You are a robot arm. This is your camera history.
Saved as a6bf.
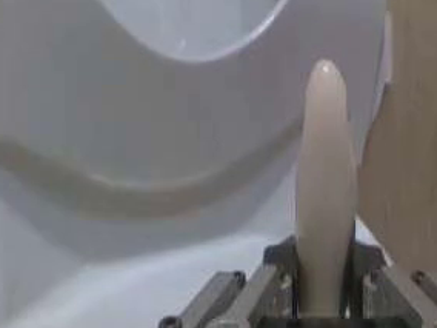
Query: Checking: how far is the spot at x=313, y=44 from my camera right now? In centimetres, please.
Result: 38.3cm.
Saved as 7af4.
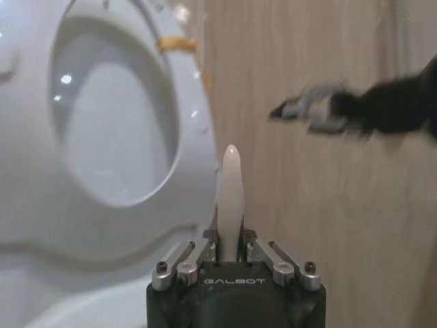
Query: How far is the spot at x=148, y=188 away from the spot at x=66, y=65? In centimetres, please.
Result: I'd say 22.0cm.
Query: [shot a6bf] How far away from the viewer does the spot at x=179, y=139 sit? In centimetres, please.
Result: The depth is 36.0cm.
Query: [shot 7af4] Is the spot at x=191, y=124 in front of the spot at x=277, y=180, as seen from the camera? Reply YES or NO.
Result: YES
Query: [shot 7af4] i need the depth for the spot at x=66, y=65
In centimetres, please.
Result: Depth: 39.0cm.
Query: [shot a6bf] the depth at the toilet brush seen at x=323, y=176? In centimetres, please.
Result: About 16.6cm.
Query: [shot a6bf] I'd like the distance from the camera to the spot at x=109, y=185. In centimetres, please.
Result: I'd say 35.1cm.
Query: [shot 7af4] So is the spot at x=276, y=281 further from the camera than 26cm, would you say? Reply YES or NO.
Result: NO
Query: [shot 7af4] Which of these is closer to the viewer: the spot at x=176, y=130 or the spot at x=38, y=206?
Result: That would be the spot at x=38, y=206.
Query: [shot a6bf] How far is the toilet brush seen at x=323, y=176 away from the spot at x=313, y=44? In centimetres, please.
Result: I get 23.3cm.
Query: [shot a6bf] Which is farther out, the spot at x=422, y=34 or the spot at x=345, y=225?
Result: The spot at x=422, y=34, I'd say.
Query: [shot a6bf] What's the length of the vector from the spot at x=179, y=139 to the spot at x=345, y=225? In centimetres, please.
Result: Estimated: 20.7cm.
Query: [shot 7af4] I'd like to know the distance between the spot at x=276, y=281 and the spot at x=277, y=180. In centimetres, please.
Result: I'd say 55.5cm.
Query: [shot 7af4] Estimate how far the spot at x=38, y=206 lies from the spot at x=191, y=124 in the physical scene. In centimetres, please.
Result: I get 25.6cm.
